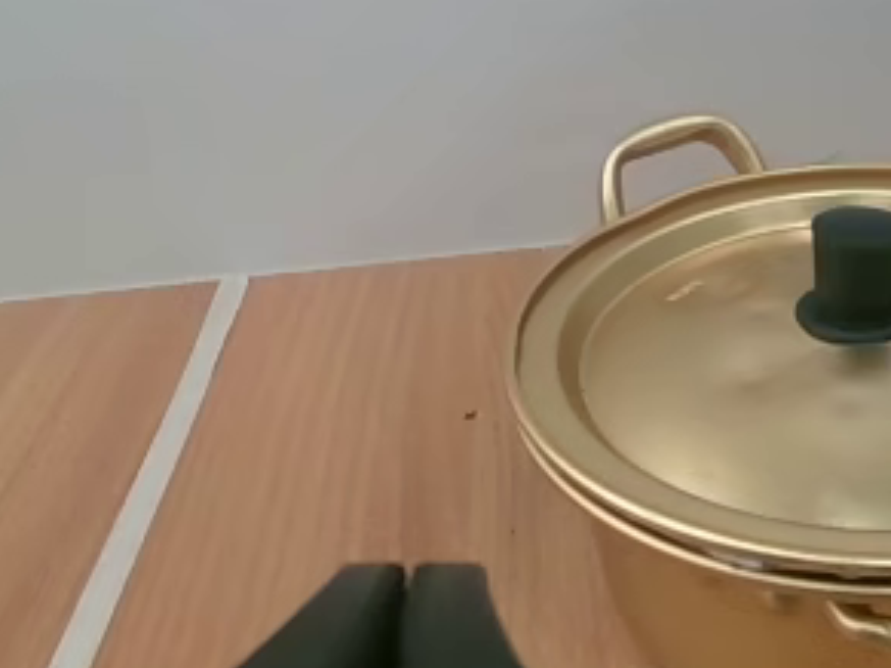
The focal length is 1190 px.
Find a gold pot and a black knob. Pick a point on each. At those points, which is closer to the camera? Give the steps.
Gold pot: at (886, 476), depth: about 23.8 cm
Black knob: at (855, 271), depth: about 26.6 cm
Comparison: 23.8 < 26.6
Closer: gold pot
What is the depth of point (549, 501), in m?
0.36
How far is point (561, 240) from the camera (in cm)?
50.0
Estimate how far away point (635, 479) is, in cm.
24.7
